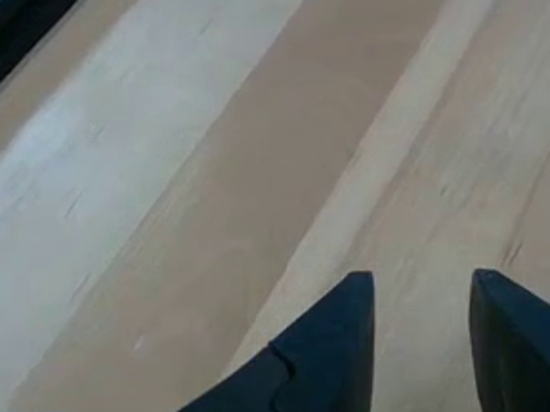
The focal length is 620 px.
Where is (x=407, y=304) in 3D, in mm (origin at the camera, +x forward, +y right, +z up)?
(133, 29, -22)

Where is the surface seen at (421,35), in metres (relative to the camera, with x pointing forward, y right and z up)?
(0.179, 0.044, 0.051)

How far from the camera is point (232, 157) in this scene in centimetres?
17.8

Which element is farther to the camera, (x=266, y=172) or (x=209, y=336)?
(x=266, y=172)

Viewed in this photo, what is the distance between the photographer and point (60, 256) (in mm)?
180

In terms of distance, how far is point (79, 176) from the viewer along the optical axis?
0.196m

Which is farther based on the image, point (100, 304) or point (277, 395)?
point (100, 304)

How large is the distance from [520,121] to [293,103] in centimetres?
6.5

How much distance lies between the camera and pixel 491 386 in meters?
0.086

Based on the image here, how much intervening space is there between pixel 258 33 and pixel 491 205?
0.340ft

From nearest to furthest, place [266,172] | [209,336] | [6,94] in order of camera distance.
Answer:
[209,336], [266,172], [6,94]

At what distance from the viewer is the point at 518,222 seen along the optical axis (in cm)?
13.4

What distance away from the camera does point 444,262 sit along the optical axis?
0.446ft

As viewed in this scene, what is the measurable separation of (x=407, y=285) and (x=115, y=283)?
77 mm

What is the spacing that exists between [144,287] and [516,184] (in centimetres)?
9.6

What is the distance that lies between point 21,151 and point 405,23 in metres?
0.130

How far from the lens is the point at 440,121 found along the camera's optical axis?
158 millimetres

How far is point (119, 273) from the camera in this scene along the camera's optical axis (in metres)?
0.168

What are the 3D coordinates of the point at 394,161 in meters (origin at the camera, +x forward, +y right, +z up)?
(0.157, 0.031, 0.012)

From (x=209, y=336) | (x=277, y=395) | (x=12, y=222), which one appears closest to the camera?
(x=277, y=395)

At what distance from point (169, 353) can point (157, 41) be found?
11.9 cm

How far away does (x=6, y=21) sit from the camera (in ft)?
0.787

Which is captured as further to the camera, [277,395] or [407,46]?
[407,46]
